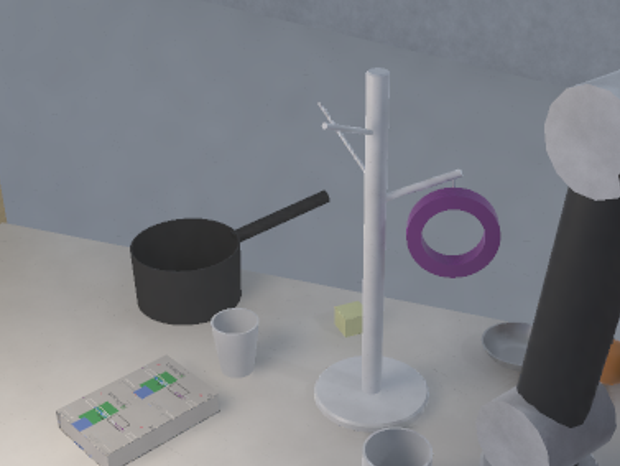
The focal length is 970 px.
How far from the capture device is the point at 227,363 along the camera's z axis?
1349 millimetres

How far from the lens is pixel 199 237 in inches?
62.65

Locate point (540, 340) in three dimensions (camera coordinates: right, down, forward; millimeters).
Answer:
(242, 112, 1028)

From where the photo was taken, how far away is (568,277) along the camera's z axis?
0.97 m

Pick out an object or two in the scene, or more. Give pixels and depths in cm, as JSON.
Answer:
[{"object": "cup", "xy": [235, 346], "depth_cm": 132.8}, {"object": "book", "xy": [137, 412], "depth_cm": 125.3}, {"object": "pot", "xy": [194, 252], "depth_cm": 160.5}]

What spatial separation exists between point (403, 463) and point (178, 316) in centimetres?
45.5

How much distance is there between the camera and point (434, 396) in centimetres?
132.3

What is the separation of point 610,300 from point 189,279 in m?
0.67

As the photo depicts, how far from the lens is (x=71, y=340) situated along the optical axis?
1.45 m

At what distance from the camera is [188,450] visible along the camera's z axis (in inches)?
48.58

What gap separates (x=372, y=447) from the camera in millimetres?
1149

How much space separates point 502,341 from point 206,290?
0.44m

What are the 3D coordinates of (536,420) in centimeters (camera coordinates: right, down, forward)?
(24.4, 20.2, 105.5)

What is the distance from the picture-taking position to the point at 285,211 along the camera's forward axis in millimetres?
1564
